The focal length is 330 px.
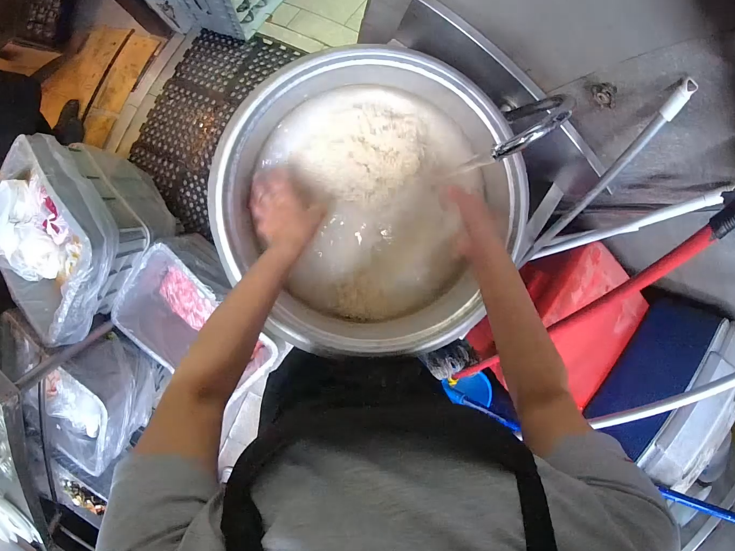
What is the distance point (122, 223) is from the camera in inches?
27.11

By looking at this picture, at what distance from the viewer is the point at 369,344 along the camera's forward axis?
0.46 metres

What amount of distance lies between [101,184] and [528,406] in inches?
43.70

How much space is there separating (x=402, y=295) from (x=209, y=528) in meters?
0.46

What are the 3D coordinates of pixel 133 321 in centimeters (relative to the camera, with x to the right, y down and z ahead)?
(-78.4, 14.4, 90.1)

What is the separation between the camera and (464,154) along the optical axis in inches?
19.53

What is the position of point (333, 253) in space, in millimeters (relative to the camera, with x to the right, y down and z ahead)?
(-54, -36, 526)

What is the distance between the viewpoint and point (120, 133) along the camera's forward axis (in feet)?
3.26

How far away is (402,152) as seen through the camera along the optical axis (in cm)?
45.2

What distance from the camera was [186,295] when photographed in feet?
3.40

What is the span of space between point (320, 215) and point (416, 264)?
19.5cm

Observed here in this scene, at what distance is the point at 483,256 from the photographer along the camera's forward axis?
37.9cm

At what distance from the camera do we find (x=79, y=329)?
0.59m

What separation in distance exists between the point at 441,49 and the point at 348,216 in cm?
36.9

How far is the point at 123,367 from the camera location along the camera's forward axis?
754mm

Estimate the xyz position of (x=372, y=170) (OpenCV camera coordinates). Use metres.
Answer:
(0.007, -0.153, 0.466)
